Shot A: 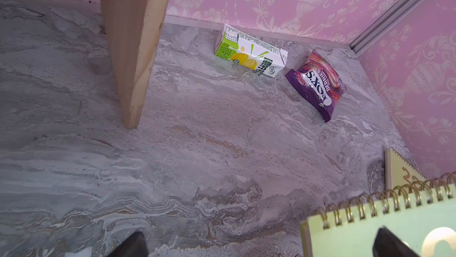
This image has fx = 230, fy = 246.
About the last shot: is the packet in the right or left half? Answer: Right
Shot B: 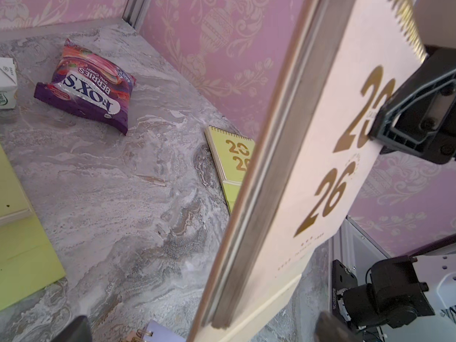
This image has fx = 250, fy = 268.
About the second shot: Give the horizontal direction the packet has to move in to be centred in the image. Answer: Right
